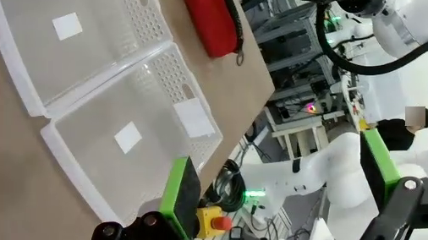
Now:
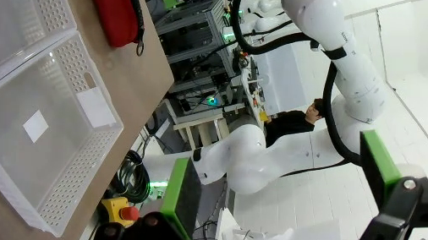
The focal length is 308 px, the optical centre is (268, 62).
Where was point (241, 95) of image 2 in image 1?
[340, 102]
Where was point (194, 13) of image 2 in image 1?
[291, 21]
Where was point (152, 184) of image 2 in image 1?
[248, 193]
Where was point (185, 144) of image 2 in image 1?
[283, 152]
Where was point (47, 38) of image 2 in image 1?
[141, 50]
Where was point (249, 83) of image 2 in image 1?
[349, 90]
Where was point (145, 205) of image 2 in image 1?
[237, 215]
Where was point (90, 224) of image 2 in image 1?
hidden
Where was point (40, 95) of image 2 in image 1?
[134, 106]
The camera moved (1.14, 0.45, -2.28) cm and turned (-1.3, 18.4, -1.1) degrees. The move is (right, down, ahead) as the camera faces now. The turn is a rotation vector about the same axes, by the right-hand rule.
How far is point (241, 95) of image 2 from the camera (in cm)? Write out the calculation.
Same point in image 1: (340, 102)
Lens distortion: small
With the camera's turn undone = (340, 102) rotated by (1.3, -18.4, 1.1) degrees = (239, 94)
Parallax in x = 239 - 241 = -2 px, too small to triangulate
Depth by eye: about 289.8 cm
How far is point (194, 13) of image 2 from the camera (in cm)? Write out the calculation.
Same point in image 1: (291, 21)
Lens distortion: small
With the camera's turn undone = (291, 21) rotated by (1.3, -18.4, 1.1) degrees = (191, 12)
Parallax in x = 191 - 194 = -3 px, too small to triangulate
Depth by eye: about 257.0 cm
